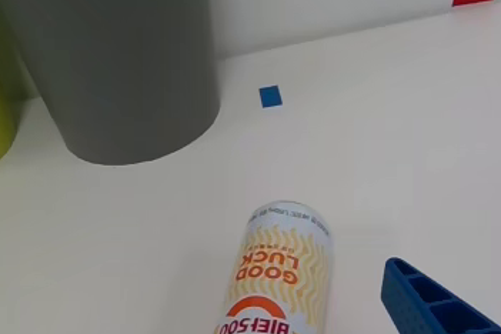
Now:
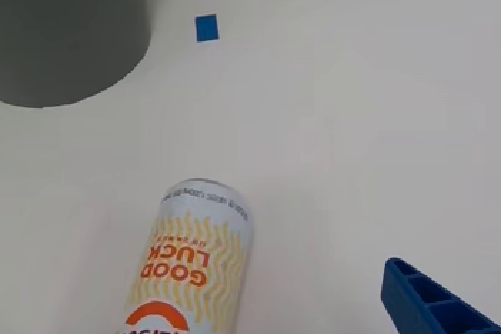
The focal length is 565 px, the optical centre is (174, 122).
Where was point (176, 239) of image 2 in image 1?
[266, 246]
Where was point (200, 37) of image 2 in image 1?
[265, 104]
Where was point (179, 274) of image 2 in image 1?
[272, 274]
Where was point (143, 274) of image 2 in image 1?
[238, 277]
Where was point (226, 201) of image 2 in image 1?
[308, 218]
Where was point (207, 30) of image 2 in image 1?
[271, 98]
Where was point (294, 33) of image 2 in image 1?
[352, 97]
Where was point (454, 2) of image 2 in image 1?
[499, 65]
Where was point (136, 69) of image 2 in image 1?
[208, 131]
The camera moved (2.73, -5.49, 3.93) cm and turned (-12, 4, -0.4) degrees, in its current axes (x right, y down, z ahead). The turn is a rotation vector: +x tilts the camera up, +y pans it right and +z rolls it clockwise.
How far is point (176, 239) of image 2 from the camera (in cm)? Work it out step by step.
Match in image 1: (266, 246)
Lens distortion: small
Without the rotation = (266, 246) rotated by (12, -4, 0.4) degrees = (224, 126)
Disparity in y = 126 - 239 = -113 px
Pixels from centre = 126 - 122 = 4 px
Depth = (focal length * move down - pixels from centre * move ahead) / disparity = (565 * (-5.49) - 4 * 3.93) / (-113) = (-3101.85 - 15.72) / (-113) = -3117.57 / (-113) = 27.6 cm
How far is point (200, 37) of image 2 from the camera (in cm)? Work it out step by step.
Match in image 1: (265, 104)
Lens distortion: small
Without the rotation = (265, 104) rotated by (12, -4, 0.4) degrees = (227, -16)
Disparity in y = -16 - 37 = -53 px
Pixels from centre = -16 - 122 = -138 px
Depth = (focal length * move down - pixels from centre * move ahead) / disparity = (565 * (-5.49) - (-138) * 3.93) / (-53) = (-3101.85 - (-542.34)) / (-53) = -2559.51 / (-53) = 48.3 cm
